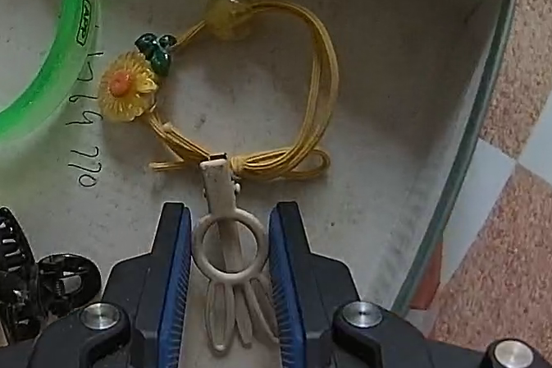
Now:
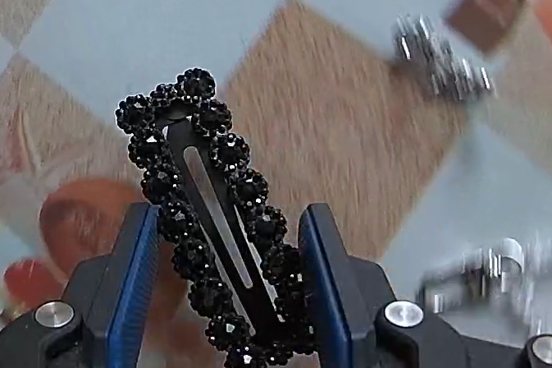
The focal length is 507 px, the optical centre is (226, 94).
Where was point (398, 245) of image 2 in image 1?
out of view
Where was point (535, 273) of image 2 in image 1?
out of view
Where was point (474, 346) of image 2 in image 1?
on the gripper
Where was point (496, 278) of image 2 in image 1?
out of view
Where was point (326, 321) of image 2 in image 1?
on the gripper
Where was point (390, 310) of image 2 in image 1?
on the gripper
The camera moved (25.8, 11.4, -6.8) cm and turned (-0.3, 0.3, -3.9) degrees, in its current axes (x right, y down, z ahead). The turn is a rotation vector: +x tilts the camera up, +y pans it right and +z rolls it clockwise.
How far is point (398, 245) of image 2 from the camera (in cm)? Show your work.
In image 1: out of view, so can't triangulate
Depth ≈ 13.5 cm
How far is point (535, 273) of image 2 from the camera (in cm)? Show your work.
In image 1: out of view, so can't triangulate
Depth ≈ 12.5 cm
